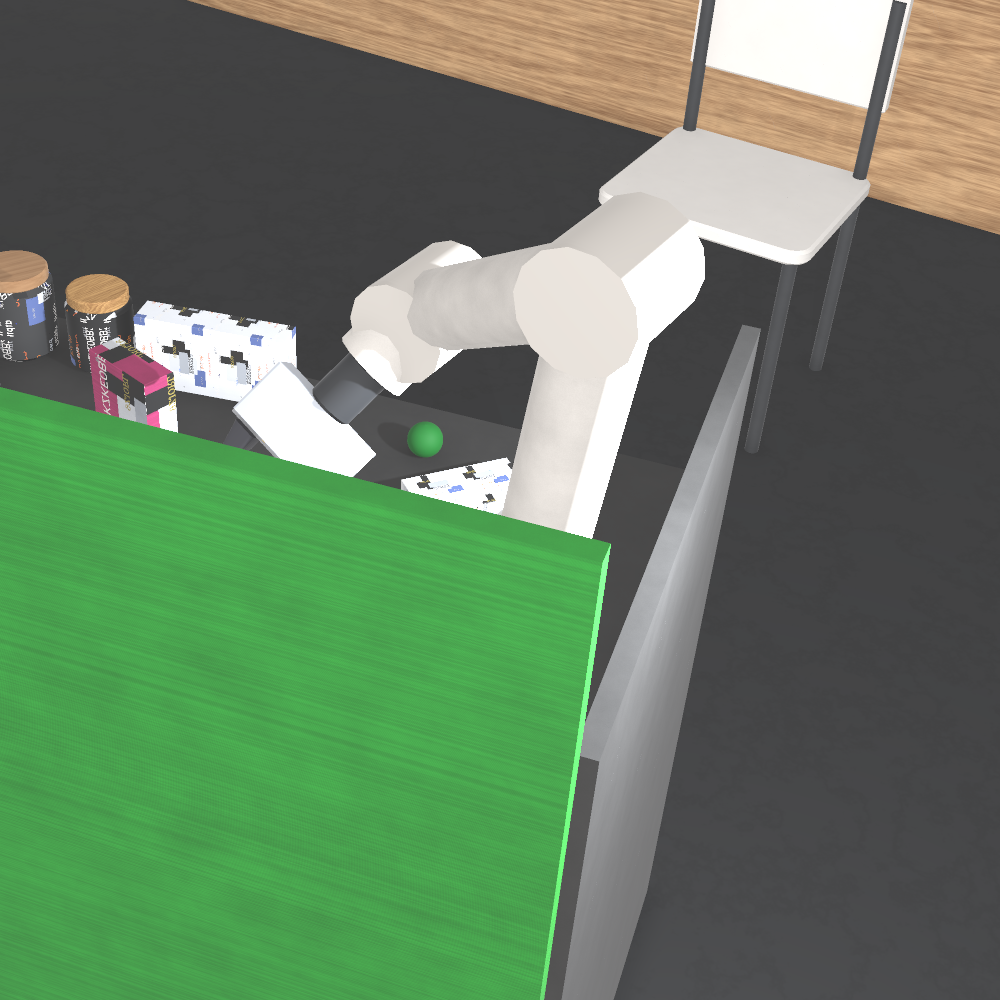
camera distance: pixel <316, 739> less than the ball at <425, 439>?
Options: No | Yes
Yes

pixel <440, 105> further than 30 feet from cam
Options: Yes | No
No

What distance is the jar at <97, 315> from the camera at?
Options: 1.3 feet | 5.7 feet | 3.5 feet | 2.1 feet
5.7 feet

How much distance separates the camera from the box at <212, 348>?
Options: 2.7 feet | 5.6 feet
5.6 feet

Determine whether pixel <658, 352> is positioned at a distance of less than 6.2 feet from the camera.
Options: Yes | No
No

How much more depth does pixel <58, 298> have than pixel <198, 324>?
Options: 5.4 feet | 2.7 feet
5.4 feet

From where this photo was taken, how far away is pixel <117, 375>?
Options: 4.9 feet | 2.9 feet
4.9 feet

